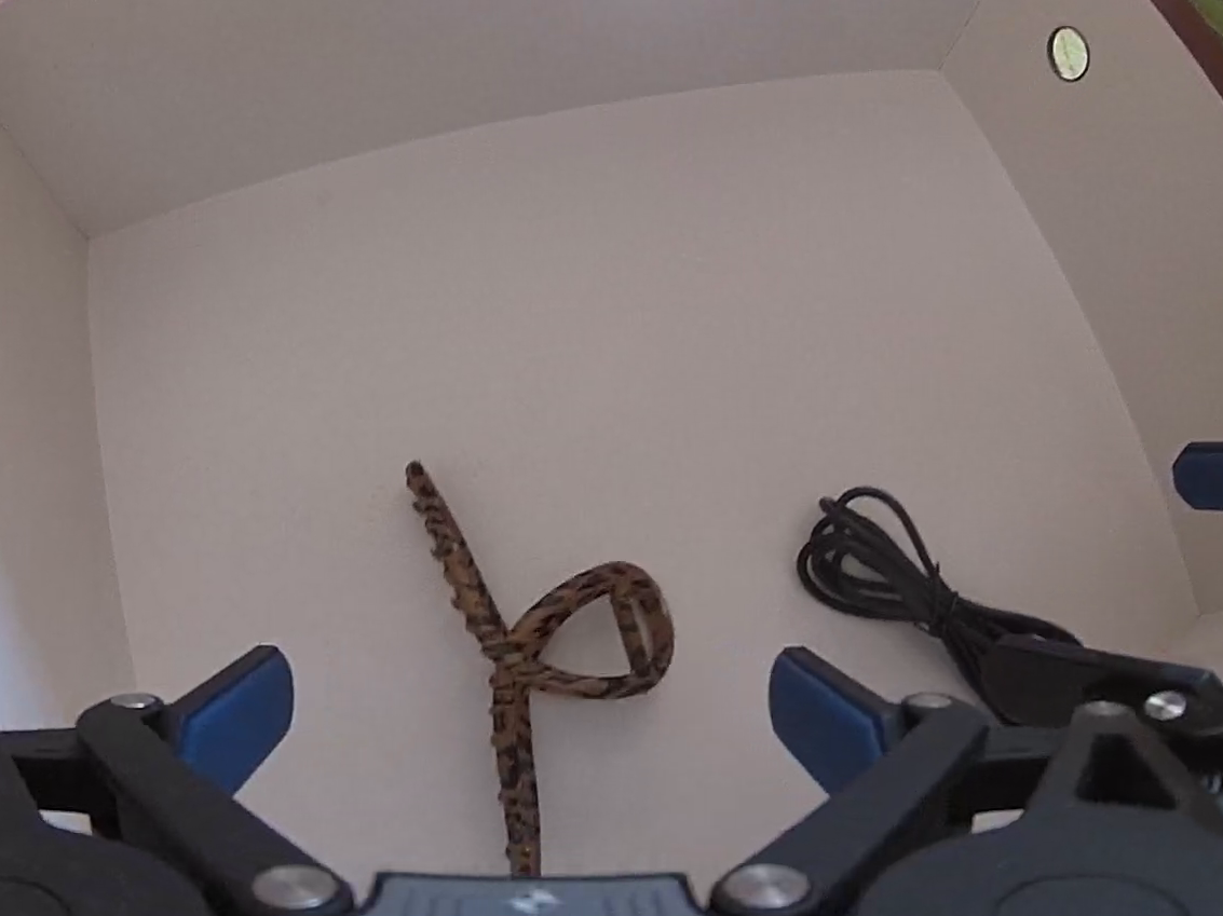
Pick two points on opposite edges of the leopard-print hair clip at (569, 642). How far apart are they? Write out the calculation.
Real size ≈ 4.6 cm
Opposite edges: (491, 664), (670, 616)
Size in pixels = √((670 − 491)² + (664 − 616)²) = 185 px
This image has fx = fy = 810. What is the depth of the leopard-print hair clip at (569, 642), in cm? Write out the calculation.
Depth = focal length × real size ÷ size in pixels = 810 × 4.6 ÷ 185 = 20.1 cm
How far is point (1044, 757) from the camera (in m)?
0.077
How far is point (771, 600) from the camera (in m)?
0.213
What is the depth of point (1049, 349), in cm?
24.3
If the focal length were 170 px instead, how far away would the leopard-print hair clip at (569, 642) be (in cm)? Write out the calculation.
Depth = focal length × real size ÷ size in pixels = 170 × 4.6 ÷ 185 = 4.2 cm
